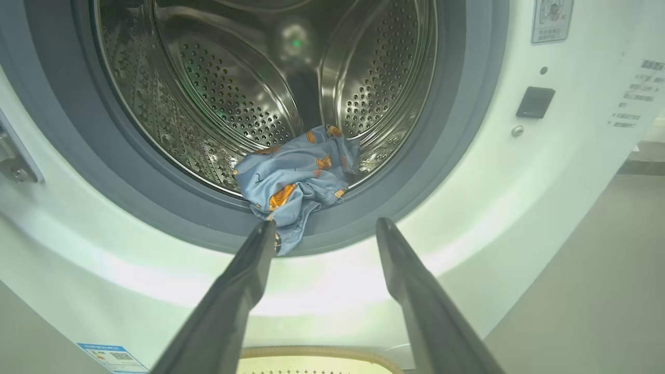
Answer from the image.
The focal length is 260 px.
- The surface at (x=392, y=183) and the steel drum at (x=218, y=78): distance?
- 407 mm
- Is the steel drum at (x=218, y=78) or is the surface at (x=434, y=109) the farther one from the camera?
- The steel drum at (x=218, y=78)
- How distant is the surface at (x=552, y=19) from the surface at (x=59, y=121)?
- 333 mm
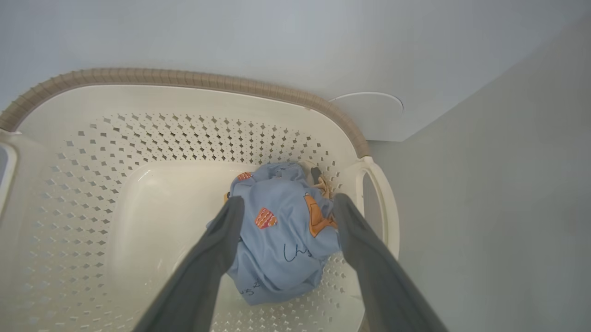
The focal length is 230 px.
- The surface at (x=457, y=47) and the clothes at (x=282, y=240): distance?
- 211 mm
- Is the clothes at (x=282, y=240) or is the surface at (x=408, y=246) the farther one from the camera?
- The surface at (x=408, y=246)
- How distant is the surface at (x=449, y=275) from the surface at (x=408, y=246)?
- 63 mm
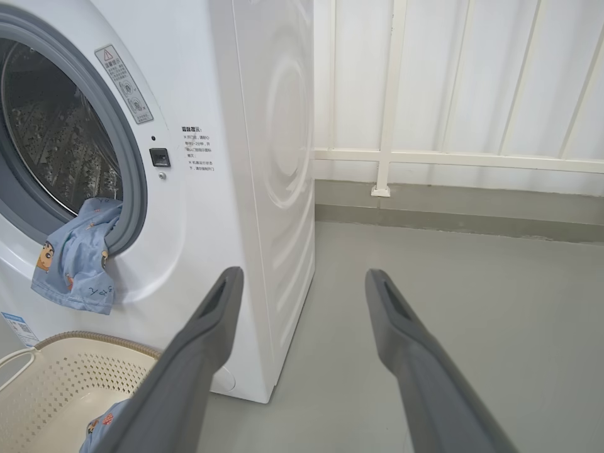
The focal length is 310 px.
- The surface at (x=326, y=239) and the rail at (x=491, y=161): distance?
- 586 mm
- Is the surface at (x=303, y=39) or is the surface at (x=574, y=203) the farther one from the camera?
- The surface at (x=574, y=203)
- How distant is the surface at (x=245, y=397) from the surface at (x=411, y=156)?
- 854 mm
